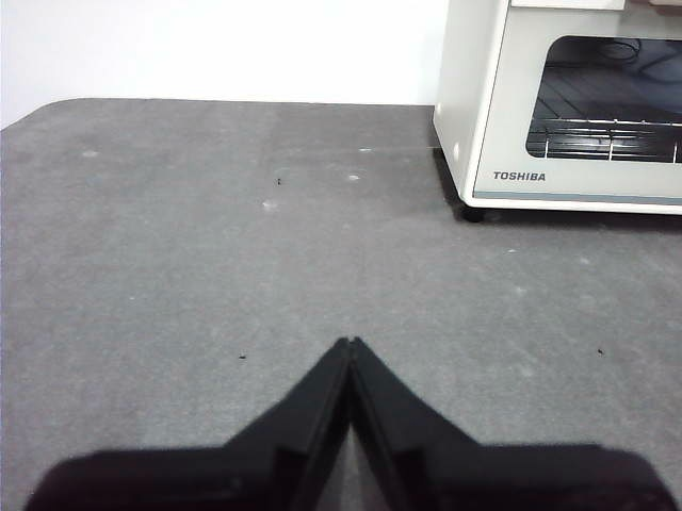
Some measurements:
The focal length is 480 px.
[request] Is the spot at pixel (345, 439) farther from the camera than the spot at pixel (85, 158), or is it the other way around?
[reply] The spot at pixel (85, 158)
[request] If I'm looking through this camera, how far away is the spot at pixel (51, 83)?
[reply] About 68.6 cm
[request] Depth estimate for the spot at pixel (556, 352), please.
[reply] About 29.7 cm
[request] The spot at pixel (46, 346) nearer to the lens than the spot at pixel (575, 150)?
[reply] Yes
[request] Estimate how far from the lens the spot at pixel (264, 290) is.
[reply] About 34.0 cm
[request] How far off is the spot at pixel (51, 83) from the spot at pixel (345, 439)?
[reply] About 76.4 cm
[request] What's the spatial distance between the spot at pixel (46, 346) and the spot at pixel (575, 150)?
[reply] About 38.6 cm
